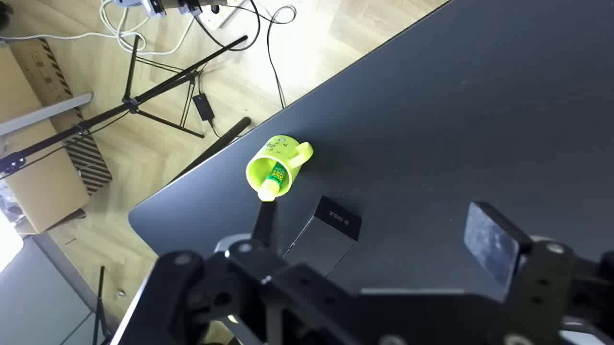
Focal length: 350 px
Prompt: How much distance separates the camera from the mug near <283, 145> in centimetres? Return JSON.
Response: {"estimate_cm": 65.1}

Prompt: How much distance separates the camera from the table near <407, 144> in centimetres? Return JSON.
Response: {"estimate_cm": 63.5}

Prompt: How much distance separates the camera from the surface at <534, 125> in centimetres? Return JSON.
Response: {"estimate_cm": 56.5}

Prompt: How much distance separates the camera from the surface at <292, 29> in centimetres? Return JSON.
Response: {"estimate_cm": 132.0}

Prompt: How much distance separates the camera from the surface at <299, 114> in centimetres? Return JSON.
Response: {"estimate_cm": 66.1}

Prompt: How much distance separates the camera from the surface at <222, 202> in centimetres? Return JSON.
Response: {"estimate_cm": 81.9}

